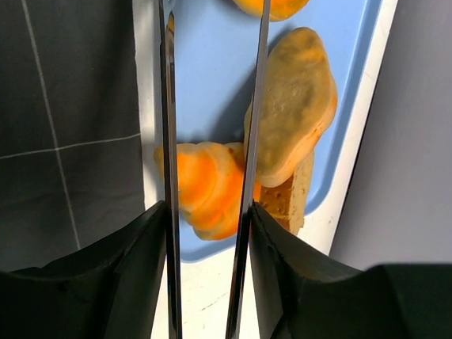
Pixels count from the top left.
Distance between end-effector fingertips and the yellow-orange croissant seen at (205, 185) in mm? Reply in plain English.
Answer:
The yellow-orange croissant seen at (205, 185) sits 68 millimetres from the gripper's fingertips.
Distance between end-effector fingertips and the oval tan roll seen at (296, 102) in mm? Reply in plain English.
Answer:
The oval tan roll seen at (296, 102) sits 111 millimetres from the gripper's fingertips.
